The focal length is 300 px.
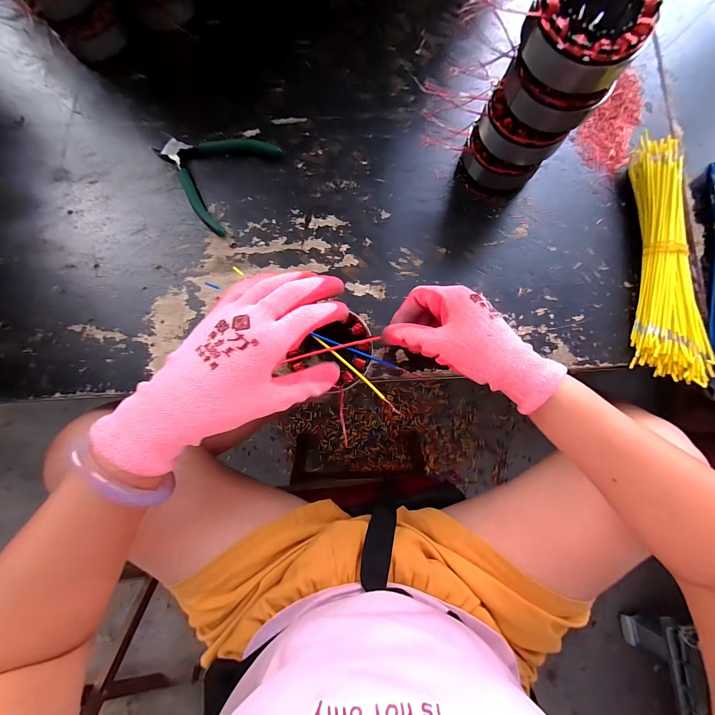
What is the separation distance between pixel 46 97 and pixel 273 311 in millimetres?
481

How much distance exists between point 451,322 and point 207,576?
392mm

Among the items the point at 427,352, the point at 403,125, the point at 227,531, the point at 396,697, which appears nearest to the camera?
the point at 396,697

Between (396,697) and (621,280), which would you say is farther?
(621,280)

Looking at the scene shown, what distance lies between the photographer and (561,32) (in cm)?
21.5

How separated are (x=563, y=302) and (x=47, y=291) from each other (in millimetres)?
594

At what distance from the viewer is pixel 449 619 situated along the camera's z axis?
0.277 m

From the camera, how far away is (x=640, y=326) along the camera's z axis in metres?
0.325

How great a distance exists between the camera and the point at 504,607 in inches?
13.00

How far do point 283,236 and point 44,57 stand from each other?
0.402m

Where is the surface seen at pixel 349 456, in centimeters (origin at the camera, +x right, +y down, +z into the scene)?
(-2.4, 28.7, 87.2)

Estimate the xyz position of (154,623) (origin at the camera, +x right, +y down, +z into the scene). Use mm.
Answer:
(-561, 734, 832)

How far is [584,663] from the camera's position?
798 mm

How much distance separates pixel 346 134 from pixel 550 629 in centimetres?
61.3

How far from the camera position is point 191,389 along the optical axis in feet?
0.605

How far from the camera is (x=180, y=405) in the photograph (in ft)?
0.597

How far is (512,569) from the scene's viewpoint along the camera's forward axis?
345 mm

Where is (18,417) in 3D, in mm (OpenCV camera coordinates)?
(-1003, 179, 891)

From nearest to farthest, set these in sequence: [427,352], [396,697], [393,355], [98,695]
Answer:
[396,697], [427,352], [393,355], [98,695]

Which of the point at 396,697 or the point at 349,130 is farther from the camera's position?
the point at 349,130

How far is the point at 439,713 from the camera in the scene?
15.8 centimetres

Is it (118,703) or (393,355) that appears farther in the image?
(118,703)

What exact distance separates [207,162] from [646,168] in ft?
1.664
